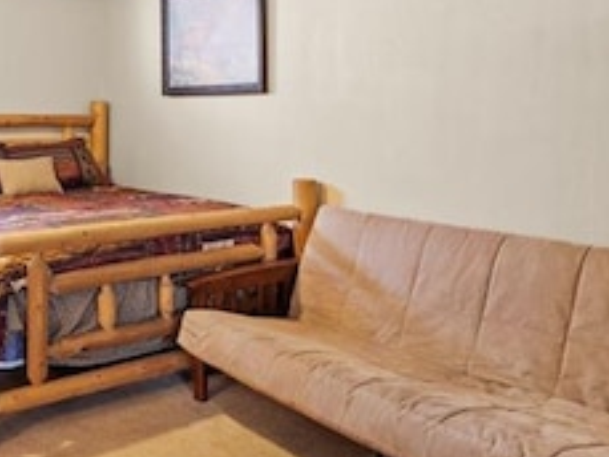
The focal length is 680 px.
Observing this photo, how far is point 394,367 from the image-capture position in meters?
2.50

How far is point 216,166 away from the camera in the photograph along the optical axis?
13.4 feet

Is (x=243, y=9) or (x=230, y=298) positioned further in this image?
(x=243, y=9)

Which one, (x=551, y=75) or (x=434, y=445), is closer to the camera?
(x=434, y=445)

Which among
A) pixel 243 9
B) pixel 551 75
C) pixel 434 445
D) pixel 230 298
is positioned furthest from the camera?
pixel 243 9

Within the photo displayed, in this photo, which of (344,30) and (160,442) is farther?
(344,30)

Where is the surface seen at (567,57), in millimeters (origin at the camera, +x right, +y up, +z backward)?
(923, 636, -2536)

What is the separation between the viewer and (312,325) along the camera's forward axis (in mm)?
3075

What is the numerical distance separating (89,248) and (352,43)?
1.56 m

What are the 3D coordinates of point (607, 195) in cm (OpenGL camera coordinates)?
(102, 14, -253)

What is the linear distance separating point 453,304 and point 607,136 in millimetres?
805

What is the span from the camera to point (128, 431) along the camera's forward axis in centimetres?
272

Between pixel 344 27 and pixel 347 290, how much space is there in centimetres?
124

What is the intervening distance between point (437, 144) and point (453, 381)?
1.00 m

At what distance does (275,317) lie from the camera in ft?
10.7

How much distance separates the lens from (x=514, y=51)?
105 inches

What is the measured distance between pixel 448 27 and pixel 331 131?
794mm

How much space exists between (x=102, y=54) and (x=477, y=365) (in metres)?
3.60

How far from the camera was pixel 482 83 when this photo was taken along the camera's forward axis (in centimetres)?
280

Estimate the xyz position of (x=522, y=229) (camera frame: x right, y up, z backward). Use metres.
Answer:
(0.80, 0.03, -2.78)

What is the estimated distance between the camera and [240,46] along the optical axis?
378 cm

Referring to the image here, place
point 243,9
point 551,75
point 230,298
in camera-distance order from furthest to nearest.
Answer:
point 243,9, point 230,298, point 551,75

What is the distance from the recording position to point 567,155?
260 centimetres
